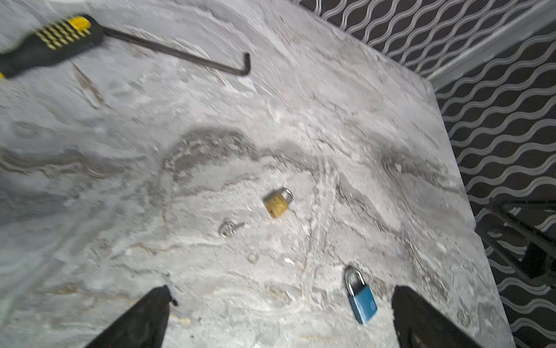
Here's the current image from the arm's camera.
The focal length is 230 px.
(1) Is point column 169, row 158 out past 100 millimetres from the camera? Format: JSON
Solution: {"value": true}
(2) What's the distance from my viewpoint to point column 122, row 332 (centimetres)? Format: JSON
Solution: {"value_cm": 7.3}
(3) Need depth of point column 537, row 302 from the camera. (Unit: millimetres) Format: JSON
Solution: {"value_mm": 524}
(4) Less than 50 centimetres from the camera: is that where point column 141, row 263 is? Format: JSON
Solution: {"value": true}
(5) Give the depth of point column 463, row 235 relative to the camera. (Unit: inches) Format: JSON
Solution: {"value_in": 21.4}
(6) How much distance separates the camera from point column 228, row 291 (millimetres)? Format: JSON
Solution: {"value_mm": 251}
